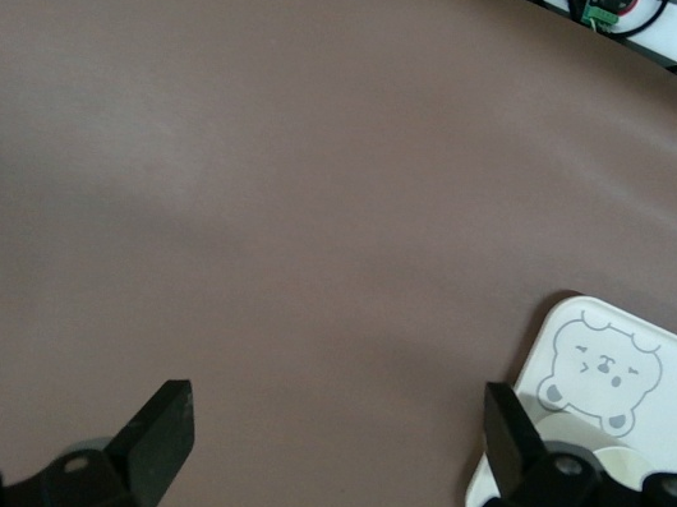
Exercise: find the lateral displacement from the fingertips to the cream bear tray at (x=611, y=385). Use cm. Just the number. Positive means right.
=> +21.7
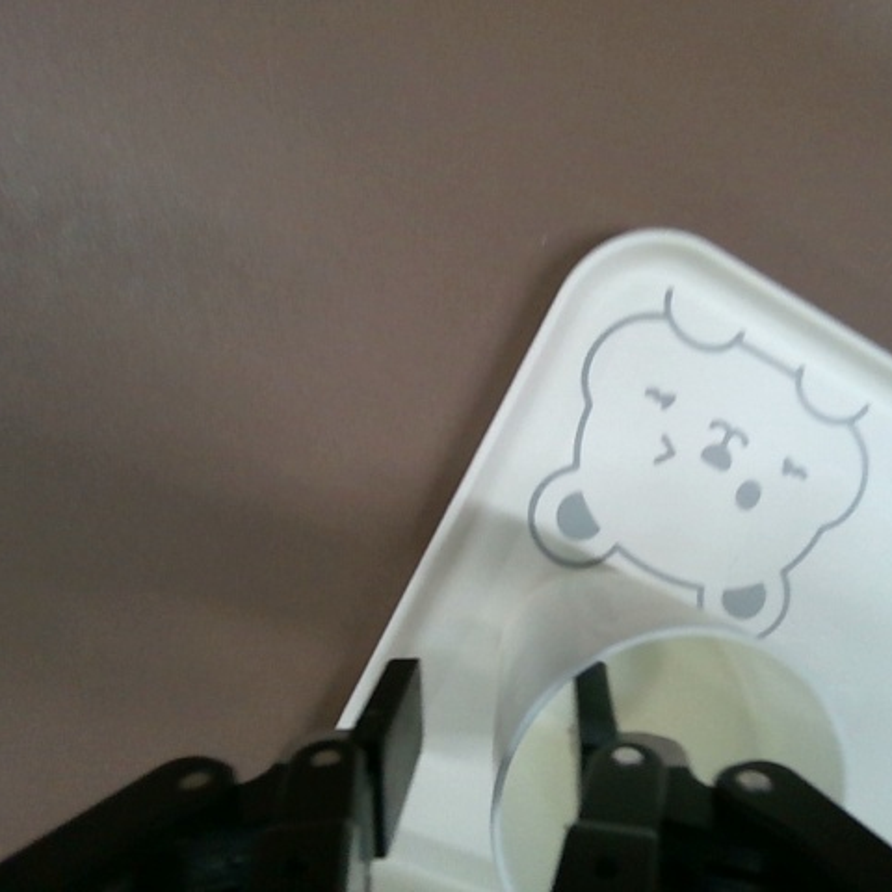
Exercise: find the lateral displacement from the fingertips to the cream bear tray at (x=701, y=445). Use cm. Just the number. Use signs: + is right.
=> +6.1
